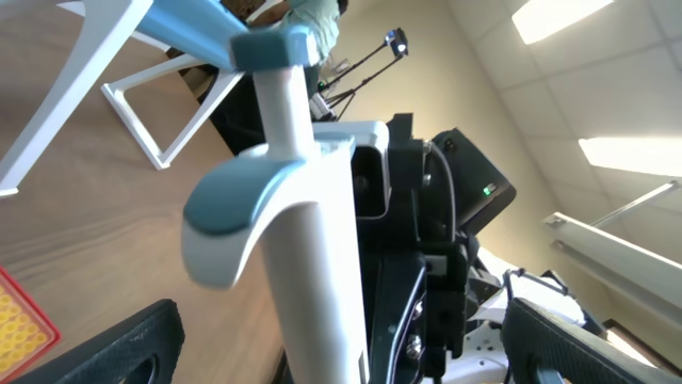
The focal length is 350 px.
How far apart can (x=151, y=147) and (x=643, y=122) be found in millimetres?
3942

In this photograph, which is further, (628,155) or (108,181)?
(628,155)

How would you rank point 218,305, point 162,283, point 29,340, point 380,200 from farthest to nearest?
point 218,305
point 162,283
point 29,340
point 380,200

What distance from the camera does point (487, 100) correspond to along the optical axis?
4658 mm

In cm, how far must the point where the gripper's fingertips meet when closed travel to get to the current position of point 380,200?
7.9

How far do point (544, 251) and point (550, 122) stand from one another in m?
1.88

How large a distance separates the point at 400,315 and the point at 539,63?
444.3 centimetres

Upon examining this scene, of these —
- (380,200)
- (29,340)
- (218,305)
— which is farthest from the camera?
(218,305)

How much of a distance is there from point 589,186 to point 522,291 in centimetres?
470.9

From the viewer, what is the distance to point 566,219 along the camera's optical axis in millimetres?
4057

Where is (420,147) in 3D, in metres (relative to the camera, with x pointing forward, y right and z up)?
(0.165, 0.041, 0.022)

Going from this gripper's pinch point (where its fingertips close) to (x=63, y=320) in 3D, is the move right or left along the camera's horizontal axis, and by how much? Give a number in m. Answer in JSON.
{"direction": "left", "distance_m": 0.264}

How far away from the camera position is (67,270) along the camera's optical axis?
1.195 ft

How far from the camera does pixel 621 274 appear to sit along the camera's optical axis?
3.48 metres

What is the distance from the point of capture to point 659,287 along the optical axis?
10.212 feet

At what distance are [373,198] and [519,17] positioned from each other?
413.0cm

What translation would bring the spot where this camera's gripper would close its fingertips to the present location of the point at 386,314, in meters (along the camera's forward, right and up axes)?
(0.057, 0.023, -0.018)

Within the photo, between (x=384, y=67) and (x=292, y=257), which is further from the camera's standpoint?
(x=384, y=67)

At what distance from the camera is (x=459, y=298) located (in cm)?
18.4

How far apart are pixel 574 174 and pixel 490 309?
15.806ft

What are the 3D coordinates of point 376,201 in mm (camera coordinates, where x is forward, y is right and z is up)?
(166, 21, -4)

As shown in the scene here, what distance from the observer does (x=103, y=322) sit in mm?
368

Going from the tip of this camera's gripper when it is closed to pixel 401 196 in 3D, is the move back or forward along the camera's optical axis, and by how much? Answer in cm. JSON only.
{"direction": "forward", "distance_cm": 9.6}

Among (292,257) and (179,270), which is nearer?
(292,257)

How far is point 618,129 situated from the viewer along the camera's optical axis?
10.862 ft

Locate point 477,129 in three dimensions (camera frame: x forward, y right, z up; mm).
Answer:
(4721, 1974, 869)

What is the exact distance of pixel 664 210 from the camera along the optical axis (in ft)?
10.82
